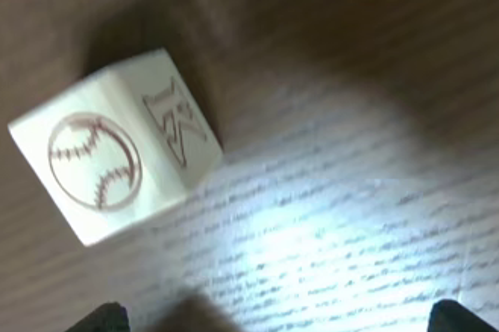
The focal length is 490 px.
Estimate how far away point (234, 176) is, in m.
0.129
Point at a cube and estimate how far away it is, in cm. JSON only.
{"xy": [117, 140], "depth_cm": 9.9}
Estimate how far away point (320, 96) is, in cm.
11.8
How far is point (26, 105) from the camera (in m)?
0.133
